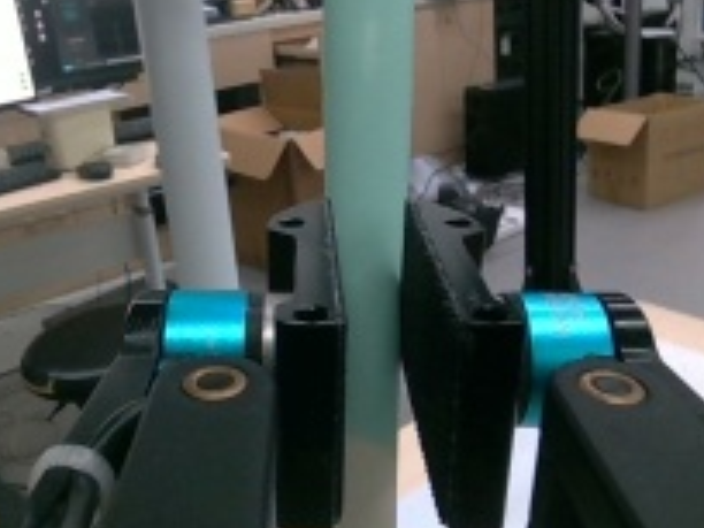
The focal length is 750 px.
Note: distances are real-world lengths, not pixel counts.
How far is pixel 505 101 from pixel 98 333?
2501mm

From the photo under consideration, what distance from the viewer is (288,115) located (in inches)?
109.04

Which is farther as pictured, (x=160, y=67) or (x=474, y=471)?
(x=160, y=67)

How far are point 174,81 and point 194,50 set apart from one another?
10 mm

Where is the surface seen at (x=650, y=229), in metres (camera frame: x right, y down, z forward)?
(1.104, -0.131, 2.866)

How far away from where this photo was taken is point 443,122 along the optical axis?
3498 millimetres

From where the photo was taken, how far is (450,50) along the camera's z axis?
344.1 centimetres

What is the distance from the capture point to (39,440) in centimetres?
184.2

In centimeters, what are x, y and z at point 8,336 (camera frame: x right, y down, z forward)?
(-107.9, 22.8, 228.8)

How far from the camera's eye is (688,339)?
2.658ft

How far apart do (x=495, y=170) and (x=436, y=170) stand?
2.208 ft

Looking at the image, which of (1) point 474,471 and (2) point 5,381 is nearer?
(1) point 474,471

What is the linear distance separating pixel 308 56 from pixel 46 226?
1.364m

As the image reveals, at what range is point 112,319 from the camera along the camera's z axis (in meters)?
1.391

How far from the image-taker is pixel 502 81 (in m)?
3.643

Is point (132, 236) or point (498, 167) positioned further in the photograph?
point (498, 167)

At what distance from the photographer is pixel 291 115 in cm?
276.3

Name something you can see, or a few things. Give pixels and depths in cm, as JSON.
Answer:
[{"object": "pole", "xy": [181, 77], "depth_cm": 20.0}, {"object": "mint-green utensil handle", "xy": [367, 163], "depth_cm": 10.1}]
